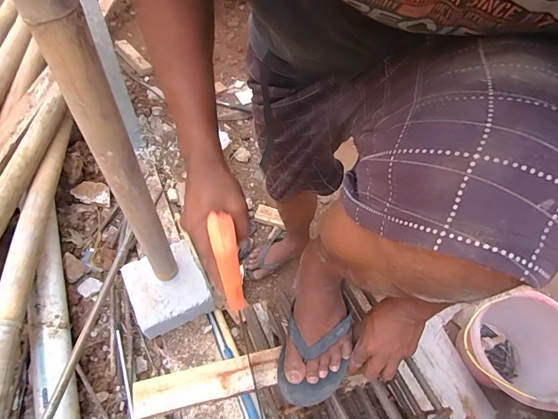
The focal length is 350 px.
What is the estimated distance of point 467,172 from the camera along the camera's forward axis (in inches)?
6.34

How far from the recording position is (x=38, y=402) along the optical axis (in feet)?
2.249

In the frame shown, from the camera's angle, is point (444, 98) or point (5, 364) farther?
point (5, 364)

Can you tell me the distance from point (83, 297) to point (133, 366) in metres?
0.249

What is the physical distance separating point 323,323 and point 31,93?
107.9 cm

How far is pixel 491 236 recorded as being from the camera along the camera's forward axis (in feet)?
0.516

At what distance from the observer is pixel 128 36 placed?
4.967ft

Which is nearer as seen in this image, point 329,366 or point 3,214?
point 329,366

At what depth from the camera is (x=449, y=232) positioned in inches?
6.42

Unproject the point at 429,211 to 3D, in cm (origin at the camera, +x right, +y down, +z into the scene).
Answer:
(7.2, 0.1, 17.2)

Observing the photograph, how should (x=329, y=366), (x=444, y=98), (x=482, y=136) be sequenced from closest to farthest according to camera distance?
(x=482, y=136) < (x=444, y=98) < (x=329, y=366)

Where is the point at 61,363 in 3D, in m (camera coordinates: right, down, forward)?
(-0.502, 0.356, 0.756)

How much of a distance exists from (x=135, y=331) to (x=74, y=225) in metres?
0.374

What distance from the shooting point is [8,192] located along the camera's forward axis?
2.693 ft

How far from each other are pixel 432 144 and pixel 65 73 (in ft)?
1.404

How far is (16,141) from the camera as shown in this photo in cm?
89.3

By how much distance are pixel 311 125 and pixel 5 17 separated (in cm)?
140.1

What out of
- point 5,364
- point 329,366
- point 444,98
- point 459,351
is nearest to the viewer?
point 444,98

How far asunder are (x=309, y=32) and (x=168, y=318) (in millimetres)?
760

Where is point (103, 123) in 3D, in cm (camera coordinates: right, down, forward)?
(-24.5, -11.9, 47.4)

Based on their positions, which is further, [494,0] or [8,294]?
[8,294]

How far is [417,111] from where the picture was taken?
0.198 m

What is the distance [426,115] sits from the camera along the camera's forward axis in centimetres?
19.0
